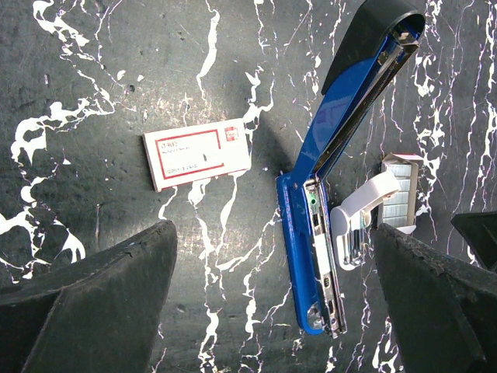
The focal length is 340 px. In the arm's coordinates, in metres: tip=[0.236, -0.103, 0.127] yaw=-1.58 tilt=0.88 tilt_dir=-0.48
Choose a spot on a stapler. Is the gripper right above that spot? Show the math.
Stapler: at (378, 47)
Going straight down, the gripper lands at: (201, 197)
Error right in the picture ≈ 0.052 m
Error up in the picture ≈ 0.083 m
Picture right, in the arm's axes = (cos(yaw), sin(yaw)) = (cos(-1.58), sin(-1.58)) = (-0.009, -1.000)
Picture up, in the arm's axes = (-sin(yaw), cos(yaw)) = (1.000, -0.009)
Move = error right × picture right + error up × picture up = 0.052 × (-0.009, -1.000) + 0.083 × (1.000, -0.009) = (0.083, -0.053) m
New position = tip + move = (0.236, -0.103) + (0.083, -0.053) = (0.319, -0.156) m
Distance to move = √(0.083² + (-0.053)²) = 0.098 m
Lined up (within 0.02 m)? 0.098 ≥ 0.02, so no
